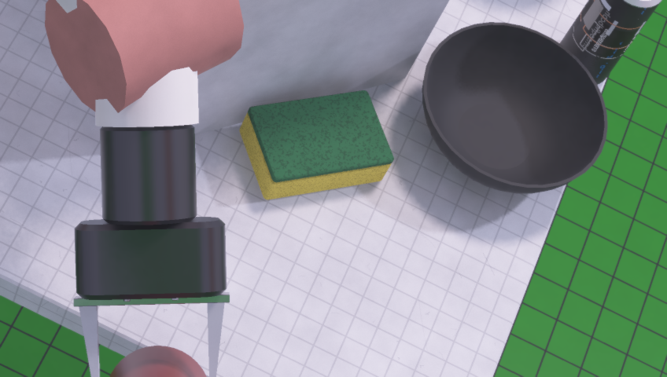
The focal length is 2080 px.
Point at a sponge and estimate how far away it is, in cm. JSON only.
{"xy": [315, 144], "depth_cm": 173.2}
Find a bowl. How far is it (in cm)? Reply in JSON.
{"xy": [513, 107], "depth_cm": 185.1}
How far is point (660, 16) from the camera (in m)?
3.114
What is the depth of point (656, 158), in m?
2.973
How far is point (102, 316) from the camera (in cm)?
163.5
